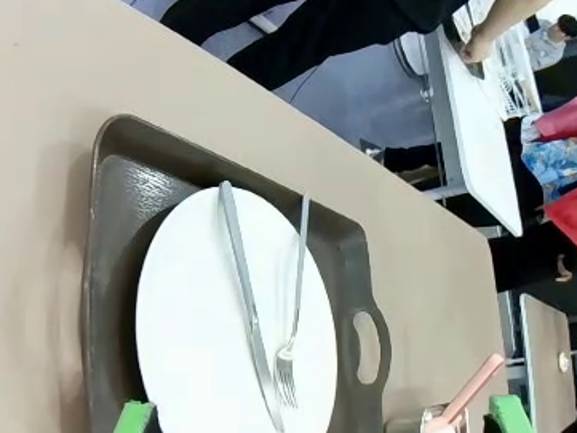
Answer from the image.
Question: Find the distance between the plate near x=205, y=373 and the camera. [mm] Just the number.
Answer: 425

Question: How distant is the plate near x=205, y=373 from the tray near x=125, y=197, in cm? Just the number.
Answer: 14.5

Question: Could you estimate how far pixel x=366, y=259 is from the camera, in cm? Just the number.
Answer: 67.2

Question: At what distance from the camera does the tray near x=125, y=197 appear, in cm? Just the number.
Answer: 42.0

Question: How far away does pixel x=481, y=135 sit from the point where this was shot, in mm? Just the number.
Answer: 1556

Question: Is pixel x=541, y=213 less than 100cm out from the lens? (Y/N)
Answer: N

